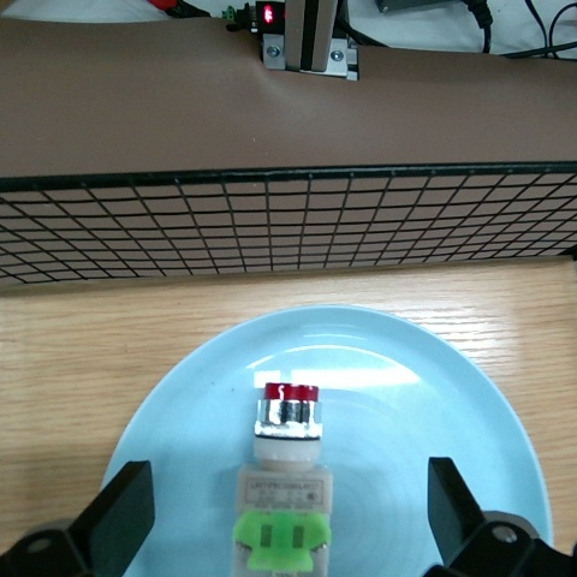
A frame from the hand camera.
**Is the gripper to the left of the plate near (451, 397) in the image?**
Yes.

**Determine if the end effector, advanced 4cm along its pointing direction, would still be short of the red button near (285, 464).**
No.

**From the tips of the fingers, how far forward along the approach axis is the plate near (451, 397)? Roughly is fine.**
About 2in, forward only.

